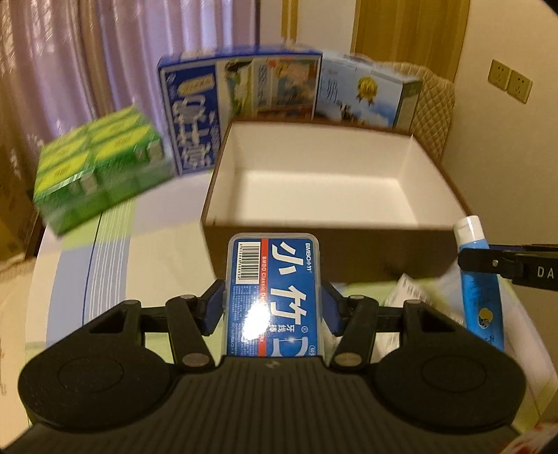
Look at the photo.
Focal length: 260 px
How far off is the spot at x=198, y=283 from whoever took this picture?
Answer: 33.4 centimeters, roughly.
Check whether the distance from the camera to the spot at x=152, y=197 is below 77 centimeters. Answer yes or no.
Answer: Yes
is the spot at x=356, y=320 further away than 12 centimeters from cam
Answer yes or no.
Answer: No
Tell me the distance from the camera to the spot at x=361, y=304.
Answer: Close to 9.5 centimeters.
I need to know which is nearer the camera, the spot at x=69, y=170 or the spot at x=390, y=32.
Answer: The spot at x=69, y=170 is closer to the camera.
